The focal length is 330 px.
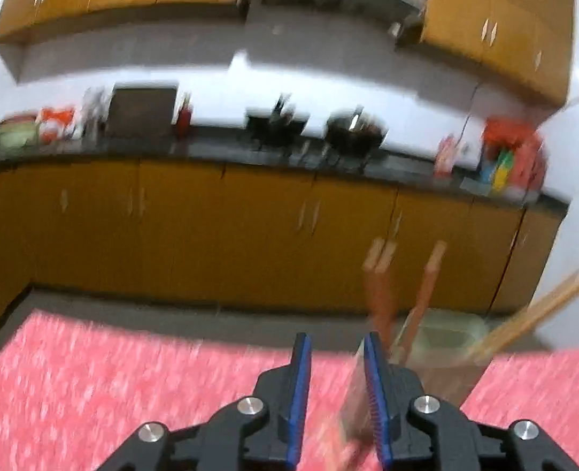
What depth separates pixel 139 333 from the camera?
1328 millimetres

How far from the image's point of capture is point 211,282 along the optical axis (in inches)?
58.93

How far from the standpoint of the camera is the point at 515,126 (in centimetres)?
172.8

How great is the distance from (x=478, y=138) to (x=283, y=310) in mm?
1684

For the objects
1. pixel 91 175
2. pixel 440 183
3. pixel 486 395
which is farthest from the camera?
pixel 440 183

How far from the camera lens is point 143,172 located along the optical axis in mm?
1288

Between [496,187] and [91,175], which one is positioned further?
[496,187]

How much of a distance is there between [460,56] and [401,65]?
1.244 ft

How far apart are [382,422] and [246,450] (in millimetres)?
34

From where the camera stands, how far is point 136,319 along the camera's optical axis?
4.662 feet

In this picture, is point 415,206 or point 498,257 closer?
point 415,206

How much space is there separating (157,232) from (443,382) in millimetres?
1348

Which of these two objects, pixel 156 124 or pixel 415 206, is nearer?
pixel 415 206

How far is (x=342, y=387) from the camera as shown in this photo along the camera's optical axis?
39.4cm

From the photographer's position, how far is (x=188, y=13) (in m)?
1.41

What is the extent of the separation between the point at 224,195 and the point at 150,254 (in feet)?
1.47

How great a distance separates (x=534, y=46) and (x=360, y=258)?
1695mm

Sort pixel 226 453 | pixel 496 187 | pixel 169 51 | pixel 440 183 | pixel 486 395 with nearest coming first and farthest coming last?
pixel 226 453 → pixel 486 395 → pixel 440 183 → pixel 169 51 → pixel 496 187

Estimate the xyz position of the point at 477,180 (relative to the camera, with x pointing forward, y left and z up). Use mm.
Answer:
(1853, -1196, 379)

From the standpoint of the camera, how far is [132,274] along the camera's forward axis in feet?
4.76

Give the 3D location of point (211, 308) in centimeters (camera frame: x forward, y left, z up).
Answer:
(158.3, 39.5, -35.2)

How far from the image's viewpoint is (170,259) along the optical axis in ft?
4.72

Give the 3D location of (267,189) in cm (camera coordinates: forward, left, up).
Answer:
(136.1, 9.3, 19.0)
